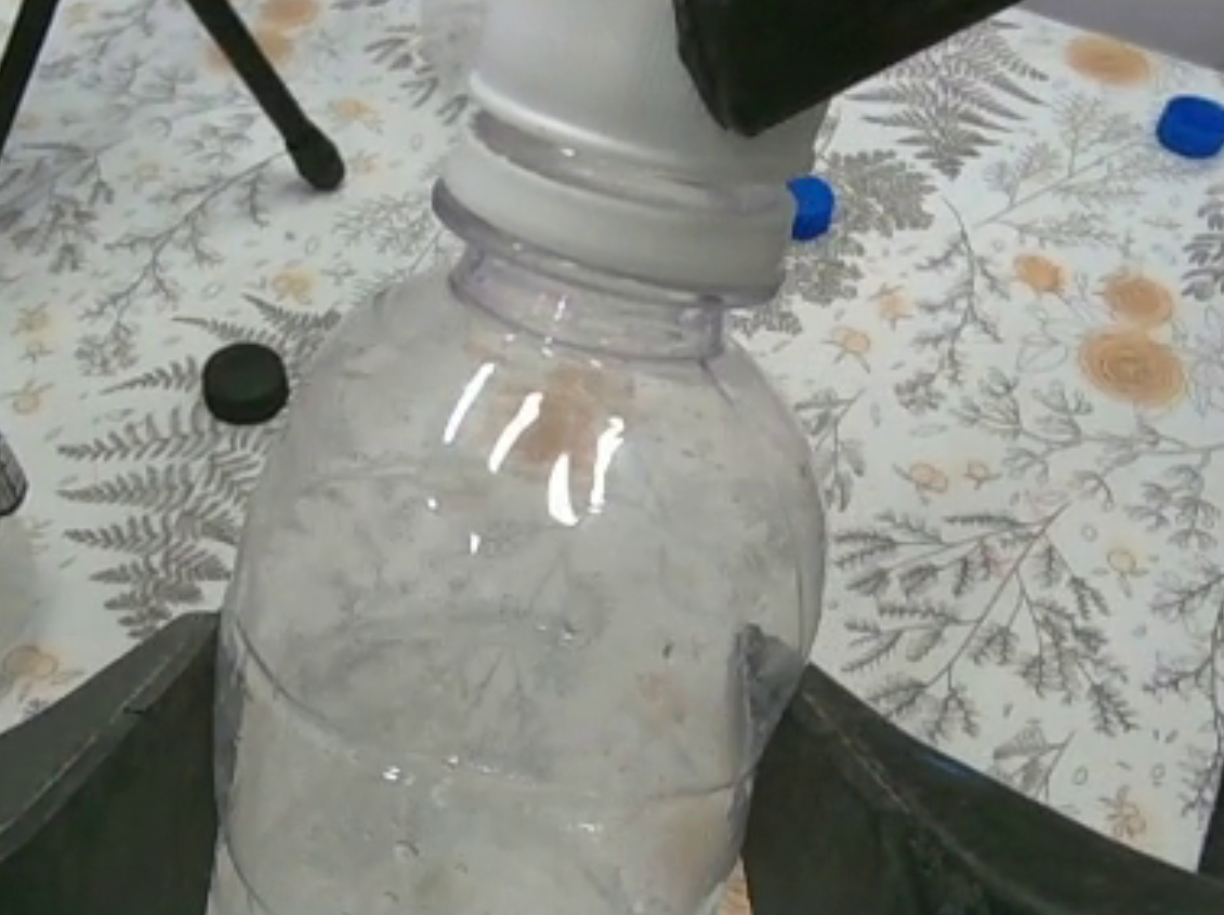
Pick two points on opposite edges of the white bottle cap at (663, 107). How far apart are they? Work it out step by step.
Physical span ≈ 2.9 cm
Opposite edges: (478, 59), (814, 147)
Span in pixels = √((814 − 478)² + (147 − 59)²) = 347 px
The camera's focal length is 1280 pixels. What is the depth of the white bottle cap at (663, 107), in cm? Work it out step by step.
Distance = focal length × physical span ÷ span in pixels = 1280 × 2.9 ÷ 347 = 10.7 cm
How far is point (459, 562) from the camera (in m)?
0.11
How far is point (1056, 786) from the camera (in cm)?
36.8
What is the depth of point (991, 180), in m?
0.55
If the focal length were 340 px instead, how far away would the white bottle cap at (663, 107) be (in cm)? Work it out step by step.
Distance = focal length × physical span ÷ span in pixels = 340 × 2.9 ÷ 347 = 2.8 cm
